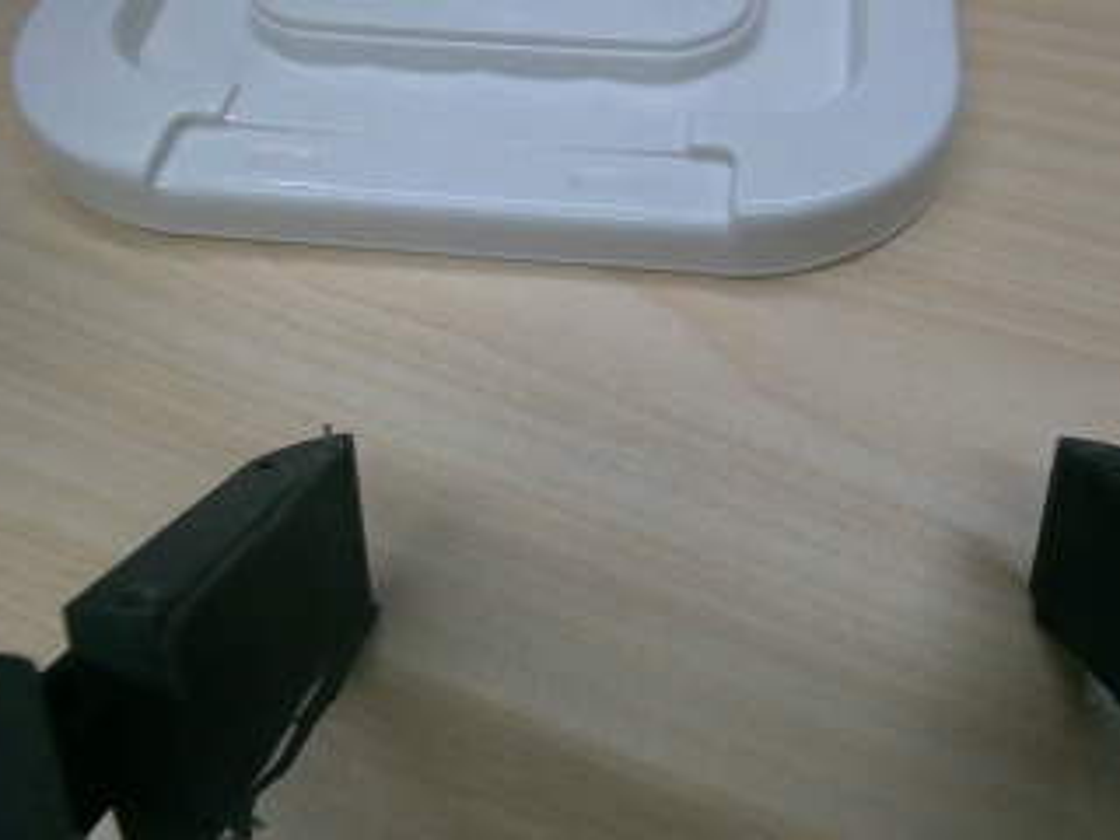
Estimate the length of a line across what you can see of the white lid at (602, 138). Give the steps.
Physical size ≈ 14.7 cm
Edges: (40, 138), (946, 138)
Size in pixels = 946 − 40 = 906 px
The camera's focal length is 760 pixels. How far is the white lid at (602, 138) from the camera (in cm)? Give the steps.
Depth = focal length × physical size / size in pixels = 760 × 14.7 / 906 = 12.3 cm
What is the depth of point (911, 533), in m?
0.104
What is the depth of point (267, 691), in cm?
6.6
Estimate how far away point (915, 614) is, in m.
0.099
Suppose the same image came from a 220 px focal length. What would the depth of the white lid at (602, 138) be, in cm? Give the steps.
Depth = focal length × physical size / size in pixels = 220 × 14.7 / 906 = 3.6 cm
